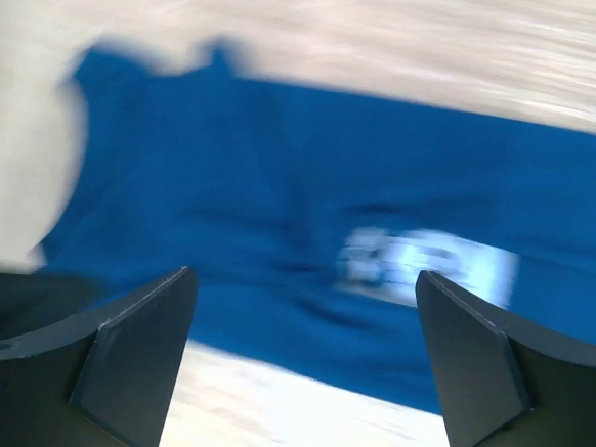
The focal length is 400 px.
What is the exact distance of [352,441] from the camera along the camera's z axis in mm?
307

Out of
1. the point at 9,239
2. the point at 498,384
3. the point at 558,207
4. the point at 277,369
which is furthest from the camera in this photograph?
the point at 9,239

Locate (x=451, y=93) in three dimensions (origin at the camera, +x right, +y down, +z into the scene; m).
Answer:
(0.110, -0.093, 0.284)

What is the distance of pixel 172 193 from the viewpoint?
12.58 inches

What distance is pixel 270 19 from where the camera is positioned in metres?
0.307

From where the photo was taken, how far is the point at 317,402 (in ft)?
1.018

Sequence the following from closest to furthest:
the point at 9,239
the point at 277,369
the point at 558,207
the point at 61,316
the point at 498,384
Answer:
the point at 498,384
the point at 61,316
the point at 558,207
the point at 277,369
the point at 9,239

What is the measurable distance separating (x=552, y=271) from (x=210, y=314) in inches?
10.06

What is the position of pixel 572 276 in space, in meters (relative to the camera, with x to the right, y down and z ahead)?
(0.193, 0.037, 0.272)

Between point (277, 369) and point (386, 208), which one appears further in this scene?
point (277, 369)

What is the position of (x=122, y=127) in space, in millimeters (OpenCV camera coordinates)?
(-142, -78, 327)

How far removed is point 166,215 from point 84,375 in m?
0.254

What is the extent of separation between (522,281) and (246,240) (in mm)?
204

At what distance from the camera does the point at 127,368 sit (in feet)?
0.311

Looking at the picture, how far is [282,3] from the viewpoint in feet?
0.999

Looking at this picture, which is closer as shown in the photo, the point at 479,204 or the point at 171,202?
the point at 479,204

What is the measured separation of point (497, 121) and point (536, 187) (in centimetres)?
5.4

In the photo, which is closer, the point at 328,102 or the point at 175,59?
the point at 328,102

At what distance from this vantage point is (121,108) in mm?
327

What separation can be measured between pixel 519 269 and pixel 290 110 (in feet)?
0.665

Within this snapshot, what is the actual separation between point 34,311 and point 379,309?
21.4cm

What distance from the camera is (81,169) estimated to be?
13.41 inches

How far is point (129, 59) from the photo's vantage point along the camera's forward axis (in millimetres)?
328
